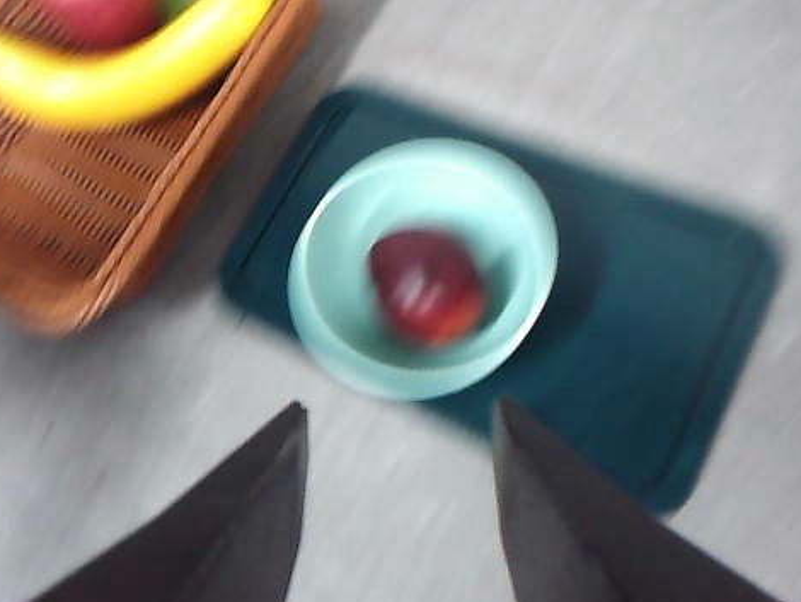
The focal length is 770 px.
Query: Is the dark tray seen at (x=628, y=364) less than 14 centimetres from where the fingers end?
Result: No.
Query: L/R offset to the teal bowl seen at (x=454, y=185) from the tips, in centimeters?
Result: 2.9 to the right
Query: In which lateral direction, left or right, does the plum seen at (x=430, y=290) sit relative to the gripper?
Result: right
Query: Quick check: fingertips to the plum seen at (x=430, y=290), along the approach axis, how far, in centimeters? Leave out the unit.
Result: 21.1
Query: Would the hand remain short of the teal bowl seen at (x=454, y=185) following a 60 centimetres forward move along its axis?
Result: No.
